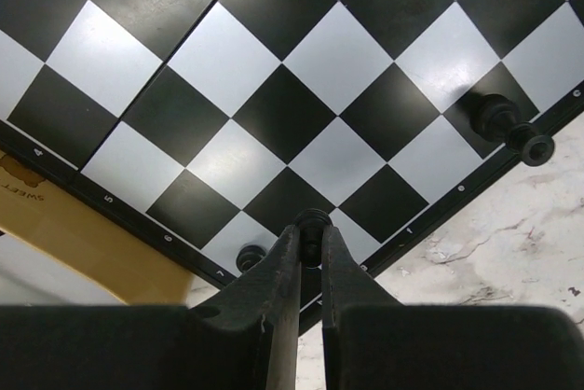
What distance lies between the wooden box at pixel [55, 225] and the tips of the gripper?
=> 107 mm
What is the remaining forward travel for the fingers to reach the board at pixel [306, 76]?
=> 55 mm
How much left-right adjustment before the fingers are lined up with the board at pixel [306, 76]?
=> 3 mm to the left
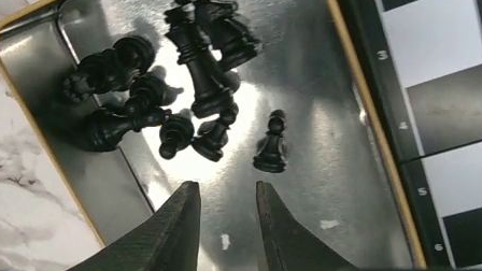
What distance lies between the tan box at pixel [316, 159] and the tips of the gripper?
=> 78 mm
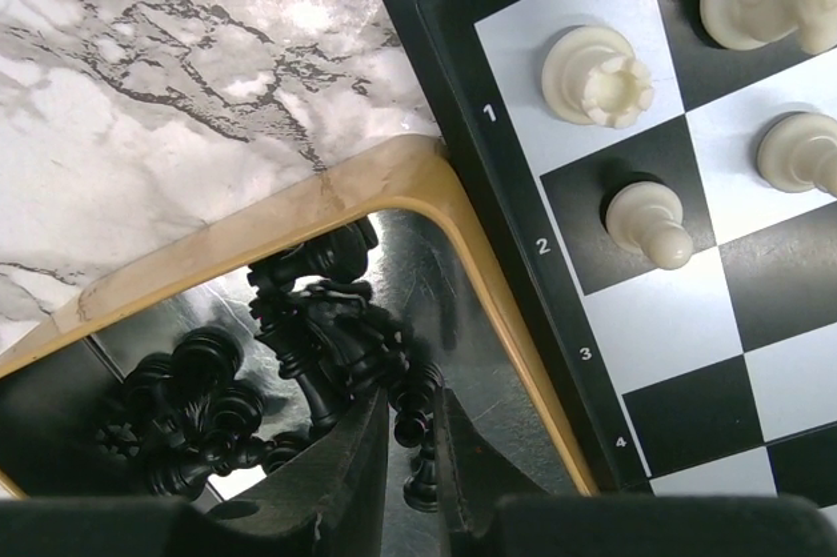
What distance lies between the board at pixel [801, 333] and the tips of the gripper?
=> 98 mm
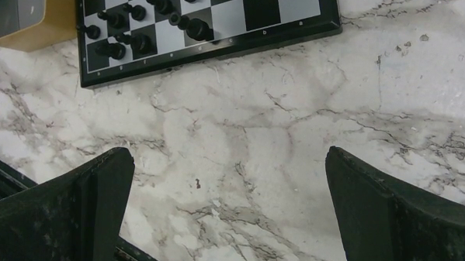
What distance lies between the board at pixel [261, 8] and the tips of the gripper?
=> 178 mm
